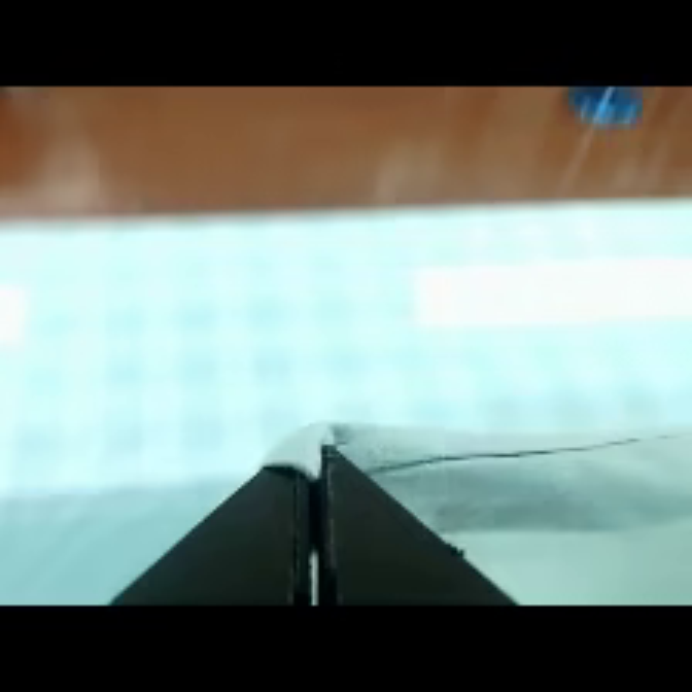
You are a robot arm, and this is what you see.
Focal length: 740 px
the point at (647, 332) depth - 84.0 centimeters
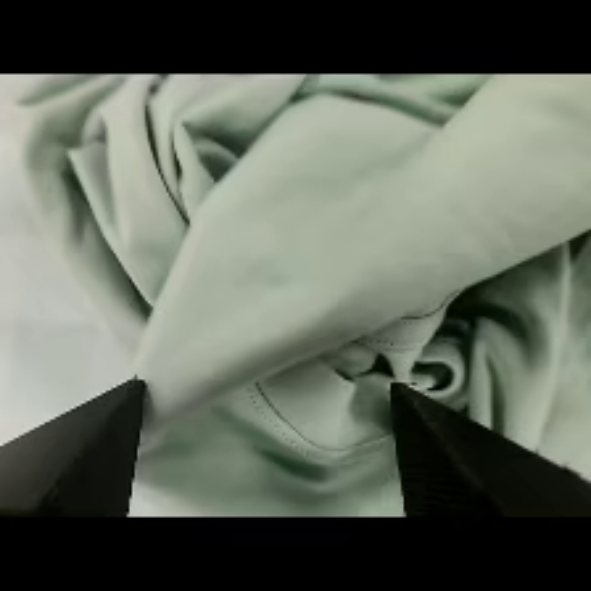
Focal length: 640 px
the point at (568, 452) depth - 22.0 centimeters
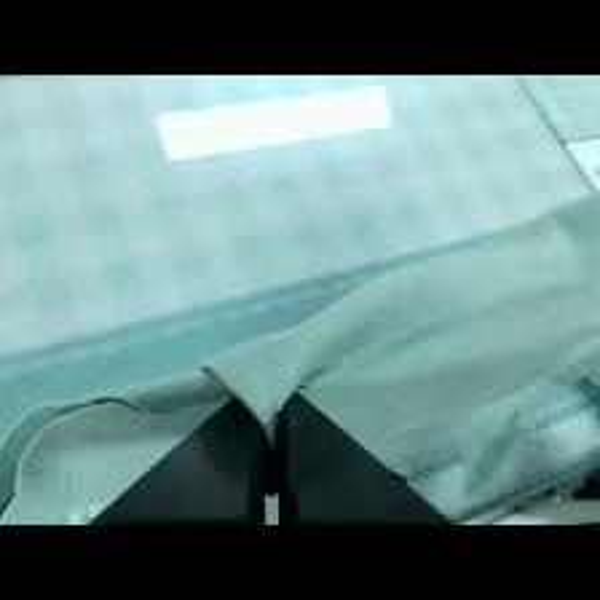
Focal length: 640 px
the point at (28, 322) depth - 64.0 centimeters
